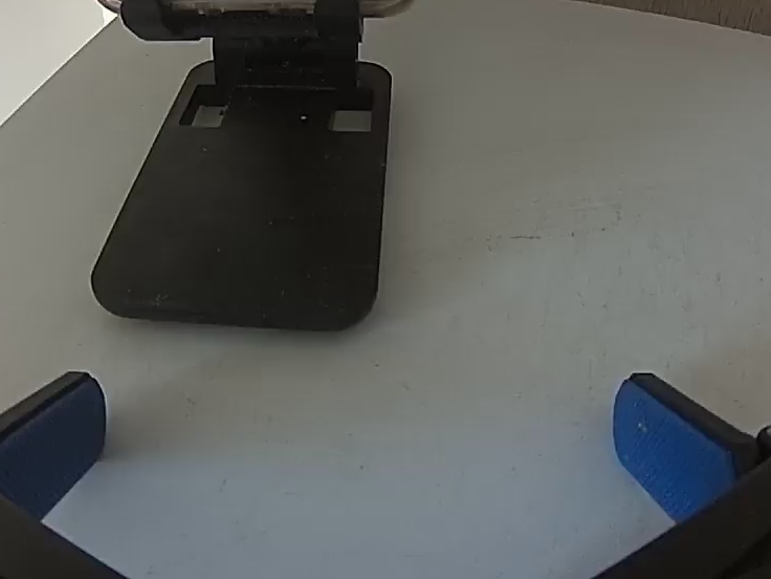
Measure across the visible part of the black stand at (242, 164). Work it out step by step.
Actual span ≈ 7.0 cm
Edge pixels: (232, 324), (253, 12)
Apparent span = √((253 - 232)² + (324 - 12)²) = 313 px
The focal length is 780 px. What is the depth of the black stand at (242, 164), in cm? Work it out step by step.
Depth = focal length × actual span / apparent span = 780 × 7.0 / 313 = 17.4 cm
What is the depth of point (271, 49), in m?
0.23
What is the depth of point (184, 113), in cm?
23.2
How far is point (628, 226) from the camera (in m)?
0.20
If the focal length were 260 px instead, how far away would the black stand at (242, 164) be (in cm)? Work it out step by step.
Depth = focal length × actual span / apparent span = 260 × 7.0 / 313 = 5.8 cm
